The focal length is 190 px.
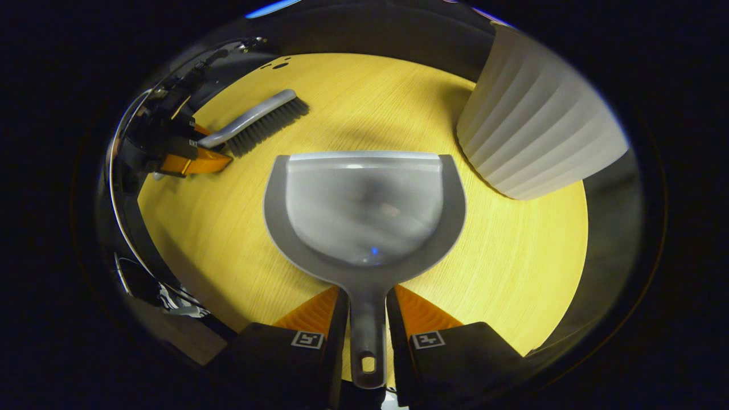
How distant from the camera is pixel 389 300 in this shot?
0.114m

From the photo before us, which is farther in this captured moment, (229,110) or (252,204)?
(229,110)

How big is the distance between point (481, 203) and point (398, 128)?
0.154m

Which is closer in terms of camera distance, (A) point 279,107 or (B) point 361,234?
(B) point 361,234

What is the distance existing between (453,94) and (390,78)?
0.440ft

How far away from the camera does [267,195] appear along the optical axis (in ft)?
0.514

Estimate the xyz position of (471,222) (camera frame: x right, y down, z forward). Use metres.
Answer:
(0.118, 0.016, 0.179)

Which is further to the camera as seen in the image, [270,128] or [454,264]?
[270,128]

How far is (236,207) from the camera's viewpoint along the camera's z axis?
0.612ft

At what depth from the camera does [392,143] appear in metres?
0.212

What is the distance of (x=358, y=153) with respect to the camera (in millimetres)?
175

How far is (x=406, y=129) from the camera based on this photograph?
221 mm

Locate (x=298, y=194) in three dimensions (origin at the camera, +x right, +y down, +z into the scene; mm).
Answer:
(-70, -18, 179)

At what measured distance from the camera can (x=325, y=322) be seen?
8.5 centimetres

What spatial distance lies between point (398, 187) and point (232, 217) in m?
0.203

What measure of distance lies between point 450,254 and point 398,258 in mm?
57

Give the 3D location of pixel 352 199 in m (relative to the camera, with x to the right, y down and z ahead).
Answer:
(-0.013, -0.011, 0.179)

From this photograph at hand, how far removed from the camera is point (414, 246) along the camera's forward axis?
0.546ft

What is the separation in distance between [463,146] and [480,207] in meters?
0.093

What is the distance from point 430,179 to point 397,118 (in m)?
0.126

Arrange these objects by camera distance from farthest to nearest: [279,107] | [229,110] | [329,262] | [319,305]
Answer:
[229,110]
[279,107]
[329,262]
[319,305]

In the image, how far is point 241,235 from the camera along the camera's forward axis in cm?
17.6

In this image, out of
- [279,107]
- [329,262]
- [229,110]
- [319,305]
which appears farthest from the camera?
[229,110]
